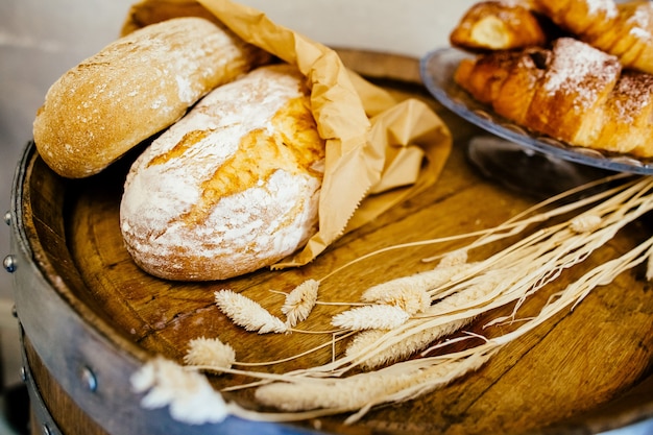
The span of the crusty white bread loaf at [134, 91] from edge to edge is 0.092 m.
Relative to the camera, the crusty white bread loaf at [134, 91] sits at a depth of 0.753 m.
